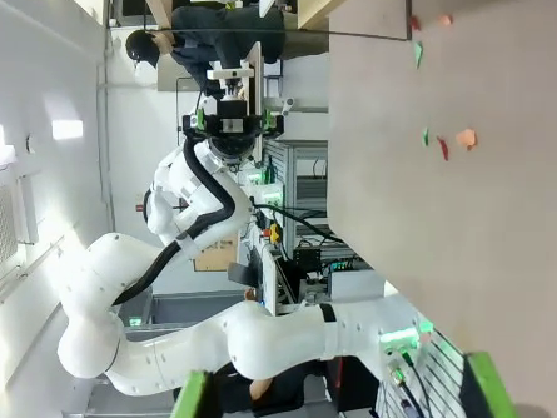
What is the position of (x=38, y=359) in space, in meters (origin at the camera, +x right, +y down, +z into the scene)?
(-1.873, 1.141, 3.064)

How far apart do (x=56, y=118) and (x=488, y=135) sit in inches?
165.98

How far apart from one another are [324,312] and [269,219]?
152.8 cm

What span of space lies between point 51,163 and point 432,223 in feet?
12.852

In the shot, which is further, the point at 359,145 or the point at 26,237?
the point at 26,237

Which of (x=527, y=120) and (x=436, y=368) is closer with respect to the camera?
(x=527, y=120)

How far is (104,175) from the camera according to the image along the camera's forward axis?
5.585 m

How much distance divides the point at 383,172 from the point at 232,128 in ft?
0.813

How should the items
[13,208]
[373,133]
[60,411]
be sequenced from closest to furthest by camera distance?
[373,133], [13,208], [60,411]

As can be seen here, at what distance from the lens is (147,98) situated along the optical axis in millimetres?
5622

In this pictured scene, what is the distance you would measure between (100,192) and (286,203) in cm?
394.2

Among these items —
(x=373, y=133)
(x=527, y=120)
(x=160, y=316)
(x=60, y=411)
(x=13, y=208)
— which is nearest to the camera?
(x=527, y=120)

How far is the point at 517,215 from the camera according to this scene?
38.8 cm

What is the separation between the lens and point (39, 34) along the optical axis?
3.363 metres

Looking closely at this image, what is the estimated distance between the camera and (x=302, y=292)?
2.356 metres

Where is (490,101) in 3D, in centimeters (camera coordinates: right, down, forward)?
(21.3, -11.1, 42.1)

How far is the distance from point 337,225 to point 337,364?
1.349 m

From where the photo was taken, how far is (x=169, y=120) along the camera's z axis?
5731 millimetres

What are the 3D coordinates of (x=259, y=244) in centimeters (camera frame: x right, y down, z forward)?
(-11.0, 20.7, 264.8)

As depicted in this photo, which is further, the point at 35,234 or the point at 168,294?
the point at 168,294

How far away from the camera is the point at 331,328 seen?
2.725 ft

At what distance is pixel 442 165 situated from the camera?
0.527m

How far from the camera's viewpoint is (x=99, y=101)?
17.660ft
